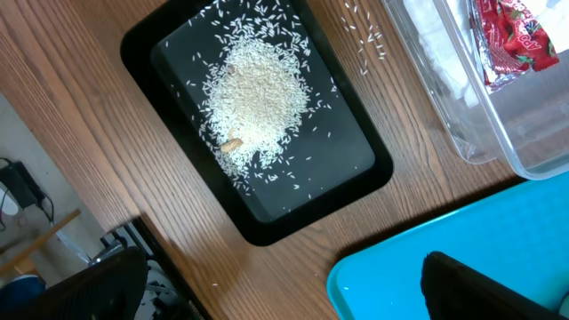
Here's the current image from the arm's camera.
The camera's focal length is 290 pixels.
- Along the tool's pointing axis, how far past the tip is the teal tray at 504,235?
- Roughly 20.5 centimetres.
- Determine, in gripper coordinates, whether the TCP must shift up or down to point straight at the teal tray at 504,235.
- Down.
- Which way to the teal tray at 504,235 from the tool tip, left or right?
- Right.
